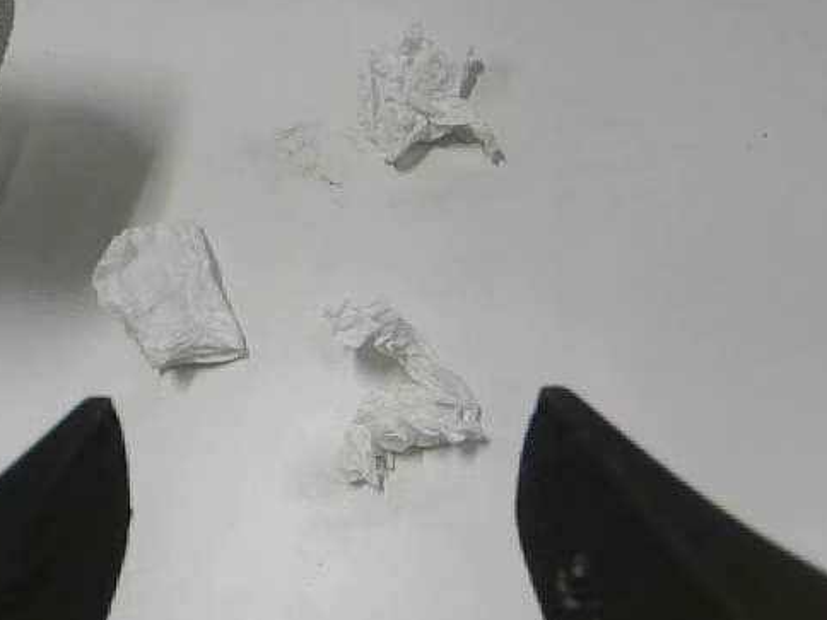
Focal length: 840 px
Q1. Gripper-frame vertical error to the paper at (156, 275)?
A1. Move 8.6 cm down.

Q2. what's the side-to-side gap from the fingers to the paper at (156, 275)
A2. Best guess: 7.5 cm to the left.

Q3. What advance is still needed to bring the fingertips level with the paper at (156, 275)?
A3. 26.5 cm from the fingertips.

